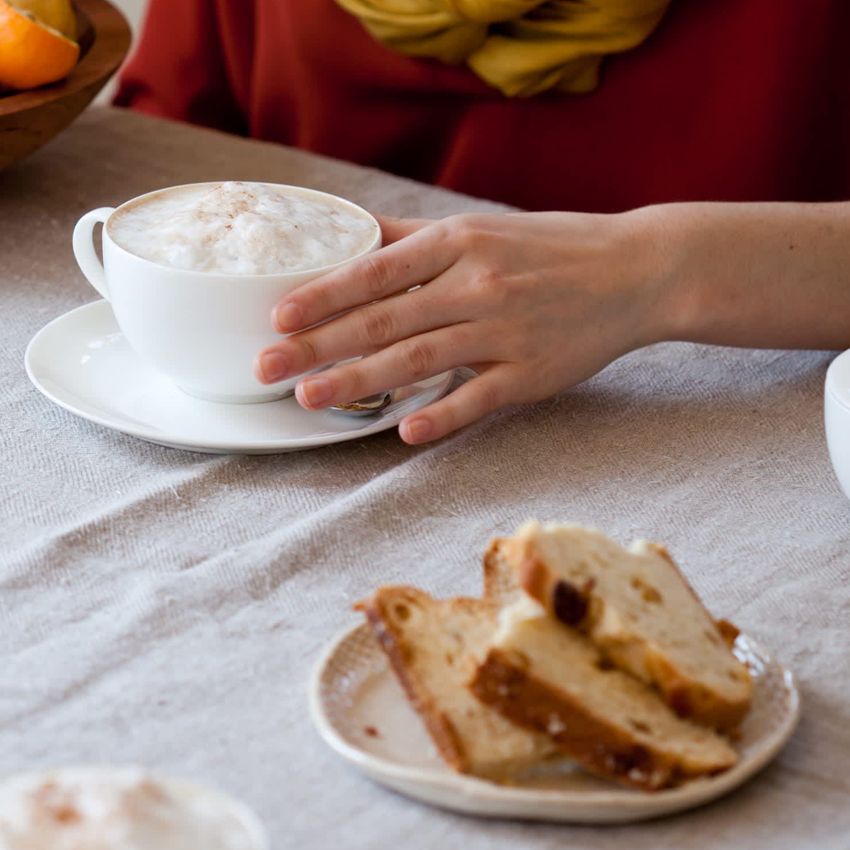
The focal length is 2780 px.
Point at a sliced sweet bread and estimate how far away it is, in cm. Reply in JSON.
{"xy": [631, 614], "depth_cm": 95.0}
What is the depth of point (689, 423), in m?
1.201
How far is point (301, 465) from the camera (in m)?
1.160
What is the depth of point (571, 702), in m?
0.904
